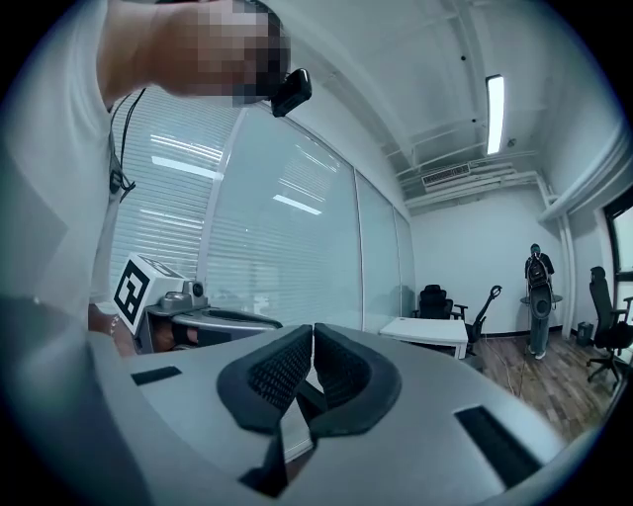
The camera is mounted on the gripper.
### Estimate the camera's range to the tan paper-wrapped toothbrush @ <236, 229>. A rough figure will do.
I can't spot any tan paper-wrapped toothbrush.

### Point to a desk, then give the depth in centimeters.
<426, 331>, 116 cm

